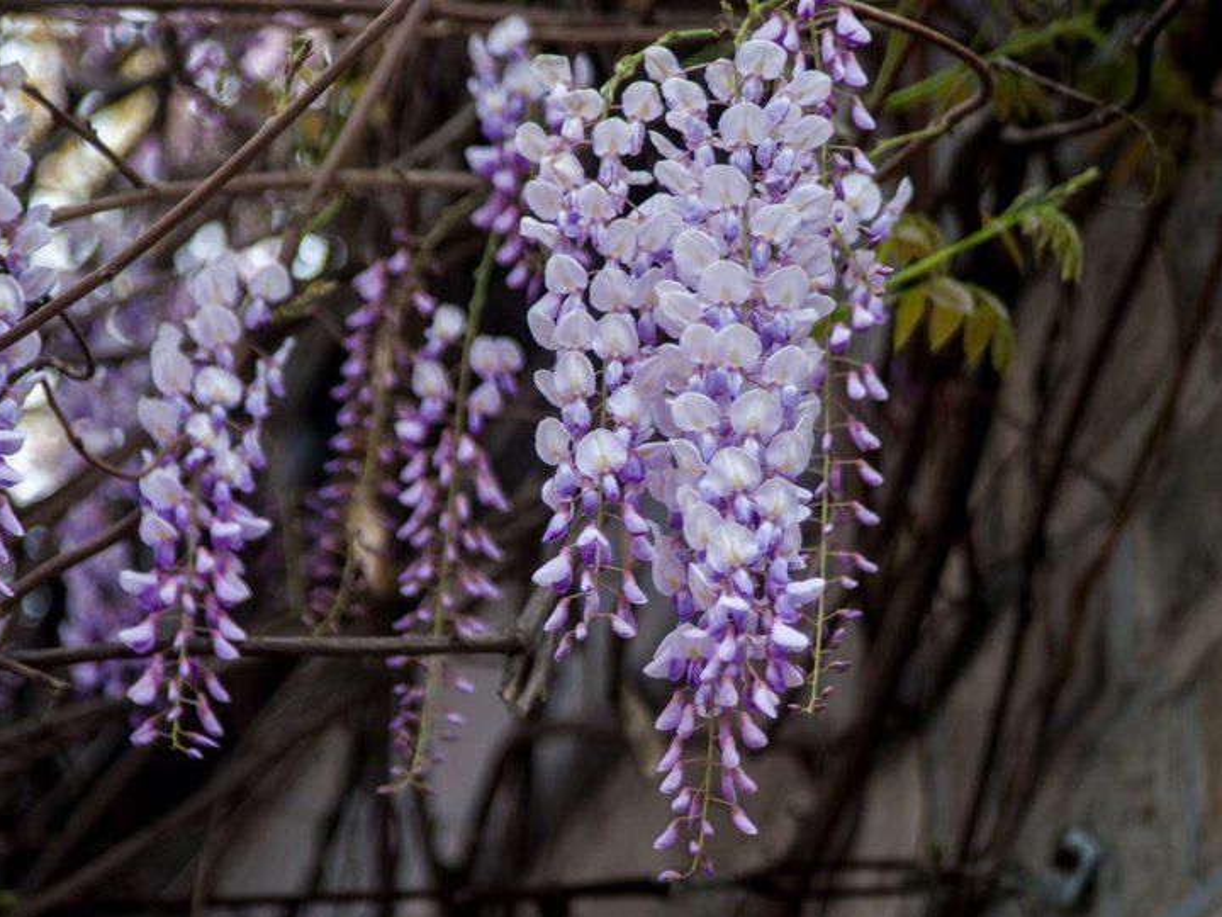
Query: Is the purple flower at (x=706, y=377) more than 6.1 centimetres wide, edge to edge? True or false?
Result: True.
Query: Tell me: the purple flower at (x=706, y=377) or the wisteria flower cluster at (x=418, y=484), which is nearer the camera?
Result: purple flower
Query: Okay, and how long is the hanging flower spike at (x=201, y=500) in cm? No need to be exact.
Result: 18
